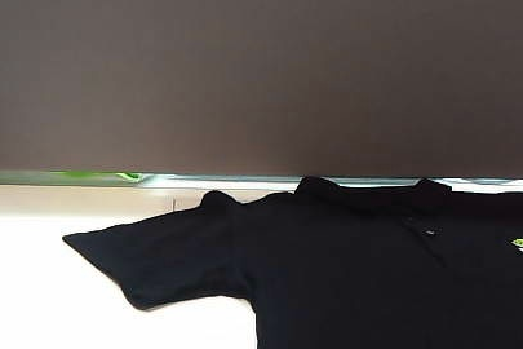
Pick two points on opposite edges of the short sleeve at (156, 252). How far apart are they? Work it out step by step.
Actual size: about 14.5 cm
Edge pixels: (89, 261), (234, 243)
Size in the image = sqrt((234 - 89)^2 + (261 - 243)^2) = 146 px
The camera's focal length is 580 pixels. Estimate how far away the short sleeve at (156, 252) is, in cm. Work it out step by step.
Depth = focal length * actual size / size in the image = 580 * 14.5 / 146 = 57.6 cm
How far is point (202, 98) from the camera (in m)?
0.691
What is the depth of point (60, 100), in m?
0.679
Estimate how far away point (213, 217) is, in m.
0.659
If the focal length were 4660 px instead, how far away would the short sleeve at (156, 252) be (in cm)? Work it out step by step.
Depth = focal length * actual size / size in the image = 4660 * 14.5 / 146 = 462.8 cm
